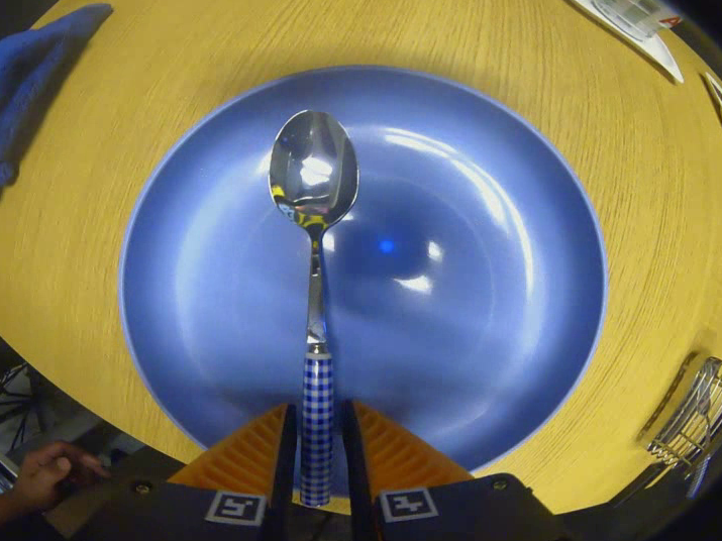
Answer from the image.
> Order point <181, 154> and point <240, 248> by distance to the camera: which is closest?
1) point <181, 154>
2) point <240, 248>
1
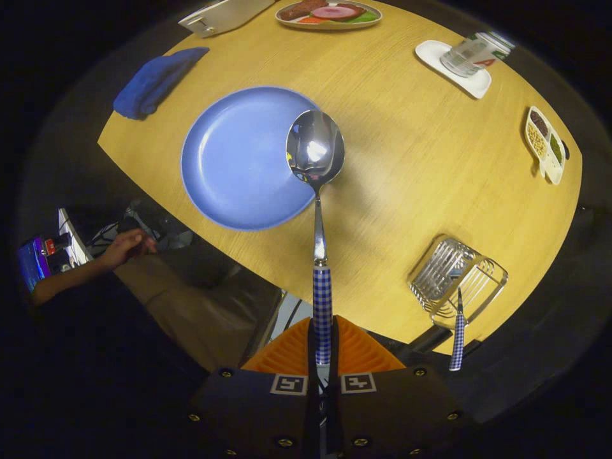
> Order the fork @ <458, 332> and the plate @ <231, 159> by distance to the camera: which is closest?
1) the fork
2) the plate
1
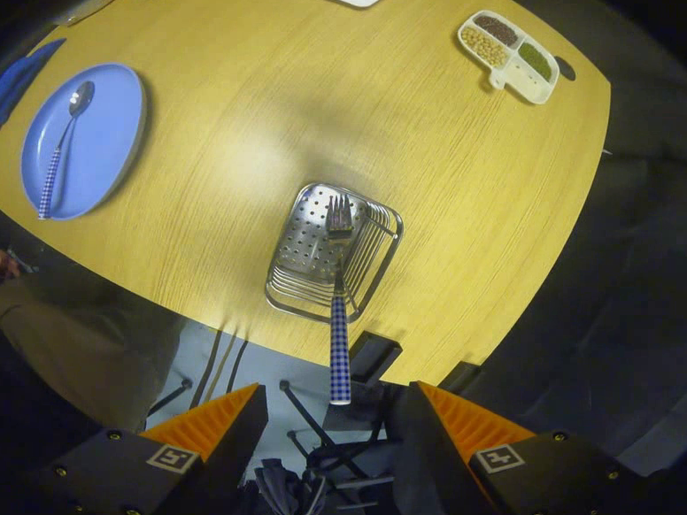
> Order the wooden table @ <301, 106> and point <519, 237> by distance to the camera: which is closest?
1) the wooden table @ <301, 106>
2) point <519, 237>
1
